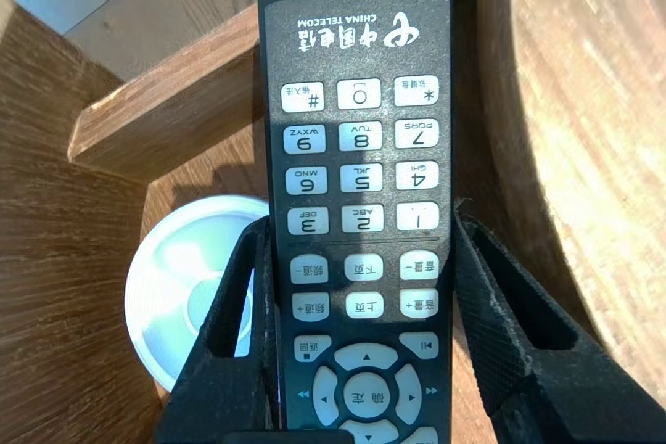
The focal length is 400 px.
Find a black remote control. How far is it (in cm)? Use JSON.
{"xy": [359, 123], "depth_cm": 9.3}
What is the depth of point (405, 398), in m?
0.100
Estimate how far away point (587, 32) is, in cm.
8.3
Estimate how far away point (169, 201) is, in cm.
21.1
